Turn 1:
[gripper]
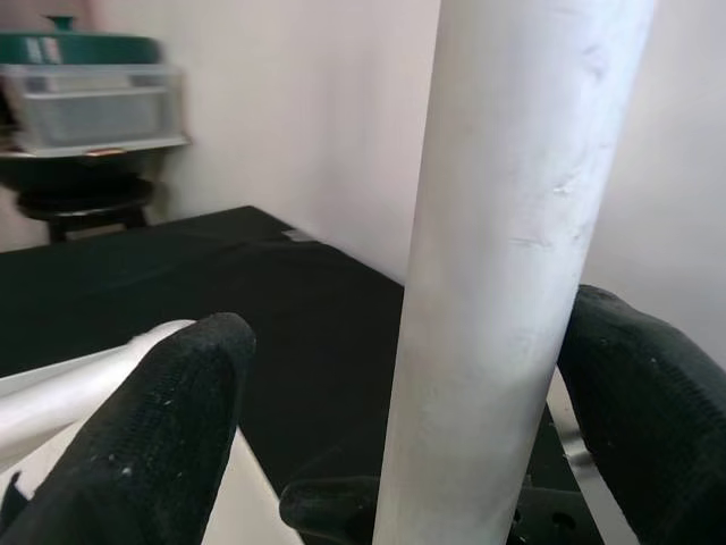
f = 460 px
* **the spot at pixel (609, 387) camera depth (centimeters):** 7
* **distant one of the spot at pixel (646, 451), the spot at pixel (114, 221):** spot at pixel (114, 221)
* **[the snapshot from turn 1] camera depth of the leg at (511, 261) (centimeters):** 7
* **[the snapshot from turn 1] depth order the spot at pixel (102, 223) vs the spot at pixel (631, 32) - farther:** spot at pixel (102, 223)
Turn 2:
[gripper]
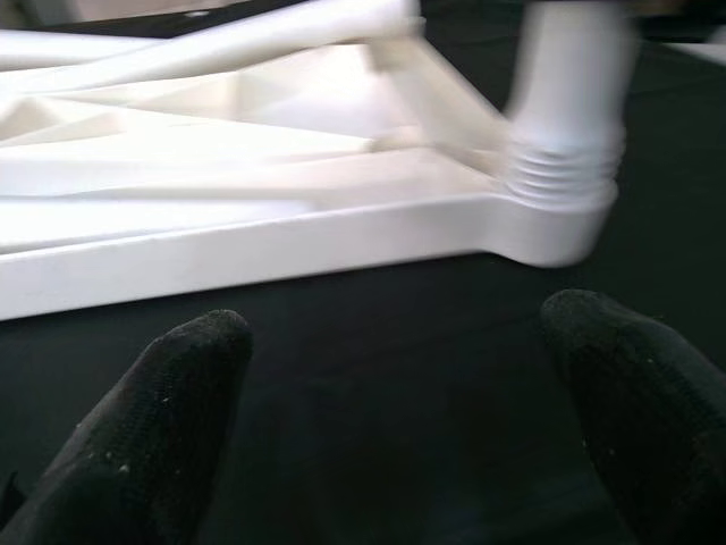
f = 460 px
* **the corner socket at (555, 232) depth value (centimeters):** 19
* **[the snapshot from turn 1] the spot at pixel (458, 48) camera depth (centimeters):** 6
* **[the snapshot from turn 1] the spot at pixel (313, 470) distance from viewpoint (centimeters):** 34
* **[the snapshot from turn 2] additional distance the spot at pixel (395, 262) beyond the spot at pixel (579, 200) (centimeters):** 4
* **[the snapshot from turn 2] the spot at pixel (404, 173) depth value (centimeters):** 22
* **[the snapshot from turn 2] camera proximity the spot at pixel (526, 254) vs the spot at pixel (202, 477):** spot at pixel (202, 477)
